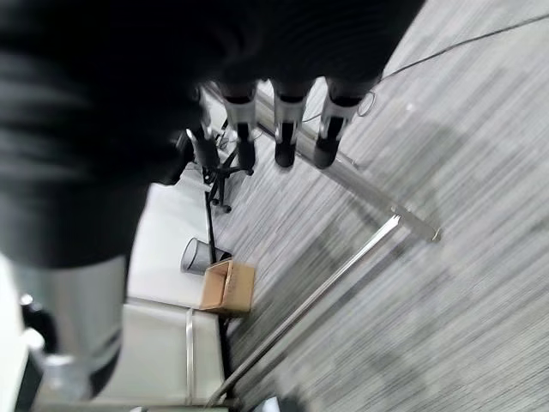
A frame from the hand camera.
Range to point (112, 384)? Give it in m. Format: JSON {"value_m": 1.027}
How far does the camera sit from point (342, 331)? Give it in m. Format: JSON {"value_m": 0.934}
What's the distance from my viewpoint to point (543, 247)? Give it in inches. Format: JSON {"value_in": 23.6}
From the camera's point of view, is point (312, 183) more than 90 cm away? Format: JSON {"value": true}
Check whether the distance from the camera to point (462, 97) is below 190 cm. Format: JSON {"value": true}
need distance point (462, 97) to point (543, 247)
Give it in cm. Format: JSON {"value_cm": 52.1}
